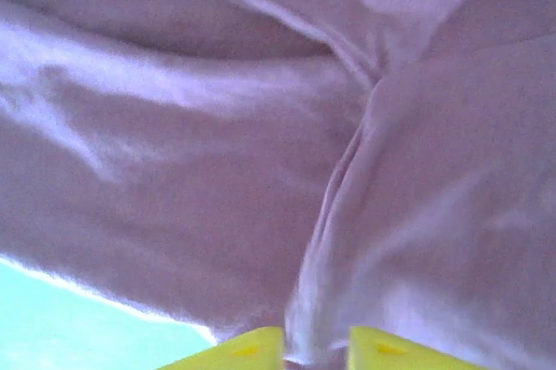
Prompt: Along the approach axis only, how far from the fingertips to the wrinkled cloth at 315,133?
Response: 6.1 centimeters.

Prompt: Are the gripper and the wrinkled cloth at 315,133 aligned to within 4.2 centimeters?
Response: Yep.

